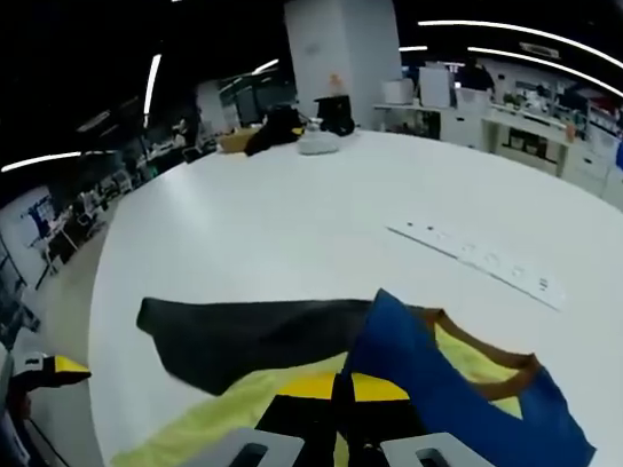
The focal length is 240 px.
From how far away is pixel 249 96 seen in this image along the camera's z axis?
4428 mm

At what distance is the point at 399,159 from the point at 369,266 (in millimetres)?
474

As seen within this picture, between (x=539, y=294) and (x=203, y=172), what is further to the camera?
(x=203, y=172)

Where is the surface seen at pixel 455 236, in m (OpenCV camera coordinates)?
(0.225, 0.000, 0.336)

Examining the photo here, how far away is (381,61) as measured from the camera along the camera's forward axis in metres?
2.467

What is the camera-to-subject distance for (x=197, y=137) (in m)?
4.403

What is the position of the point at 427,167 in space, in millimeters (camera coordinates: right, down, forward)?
(307, -185, 588)

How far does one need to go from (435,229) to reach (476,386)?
262 millimetres

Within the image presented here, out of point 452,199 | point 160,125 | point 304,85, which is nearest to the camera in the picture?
point 452,199

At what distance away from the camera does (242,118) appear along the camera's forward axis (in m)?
4.696

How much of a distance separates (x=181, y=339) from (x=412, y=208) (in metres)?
0.434

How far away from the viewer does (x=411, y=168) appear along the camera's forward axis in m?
0.592

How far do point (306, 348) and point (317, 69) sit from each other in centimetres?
328.1

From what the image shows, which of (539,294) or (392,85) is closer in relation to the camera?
(539,294)

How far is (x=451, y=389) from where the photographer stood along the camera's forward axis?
14.0 centimetres

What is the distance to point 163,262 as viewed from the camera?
439 mm

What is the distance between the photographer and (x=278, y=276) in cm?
33.8

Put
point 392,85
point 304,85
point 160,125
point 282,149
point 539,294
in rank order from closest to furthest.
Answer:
point 539,294
point 282,149
point 392,85
point 304,85
point 160,125

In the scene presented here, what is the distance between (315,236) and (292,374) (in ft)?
0.780

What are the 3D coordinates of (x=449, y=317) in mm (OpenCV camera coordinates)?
(151, 90, 225)

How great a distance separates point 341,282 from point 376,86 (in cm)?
301.8

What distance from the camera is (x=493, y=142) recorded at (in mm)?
1850

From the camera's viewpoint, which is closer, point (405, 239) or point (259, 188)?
point (405, 239)
